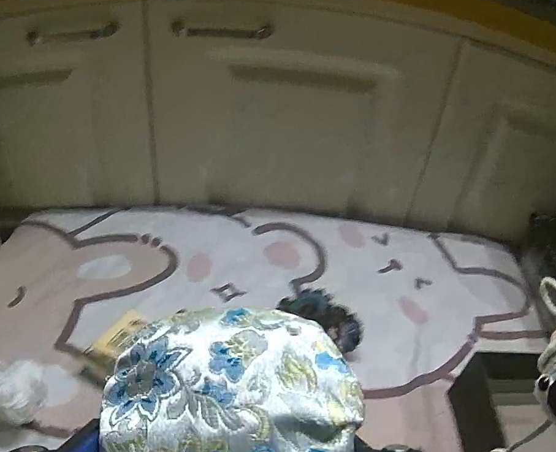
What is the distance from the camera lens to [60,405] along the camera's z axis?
371 mm

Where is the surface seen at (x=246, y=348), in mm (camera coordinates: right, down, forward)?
(-8, 32, 117)

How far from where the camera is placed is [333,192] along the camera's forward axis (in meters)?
0.619

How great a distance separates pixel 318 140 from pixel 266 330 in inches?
18.40

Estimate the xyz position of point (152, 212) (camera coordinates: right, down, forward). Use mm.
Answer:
(-166, -21, 602)

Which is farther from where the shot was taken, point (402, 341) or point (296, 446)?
point (402, 341)

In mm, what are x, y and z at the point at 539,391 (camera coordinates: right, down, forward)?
(127, 70, 182)

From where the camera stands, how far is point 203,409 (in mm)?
103

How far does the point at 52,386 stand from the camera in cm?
38.6

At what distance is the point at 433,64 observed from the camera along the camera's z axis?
49.8 centimetres

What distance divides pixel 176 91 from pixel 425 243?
1.264ft

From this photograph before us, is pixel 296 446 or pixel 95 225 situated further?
pixel 95 225

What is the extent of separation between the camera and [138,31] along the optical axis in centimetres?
46.2

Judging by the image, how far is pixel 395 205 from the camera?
2.077 feet

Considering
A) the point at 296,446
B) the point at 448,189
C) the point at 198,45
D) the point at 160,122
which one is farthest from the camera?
the point at 448,189

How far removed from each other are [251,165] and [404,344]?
11.38 inches

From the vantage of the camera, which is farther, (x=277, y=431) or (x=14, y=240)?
(x=14, y=240)

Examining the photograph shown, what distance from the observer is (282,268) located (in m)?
0.552

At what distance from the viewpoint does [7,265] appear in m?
0.514

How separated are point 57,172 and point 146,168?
0.411 ft

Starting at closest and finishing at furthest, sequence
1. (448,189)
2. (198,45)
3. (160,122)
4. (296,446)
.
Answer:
1. (296,446)
2. (198,45)
3. (160,122)
4. (448,189)

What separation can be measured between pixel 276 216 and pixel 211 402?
51.9cm

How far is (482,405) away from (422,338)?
0.132 metres
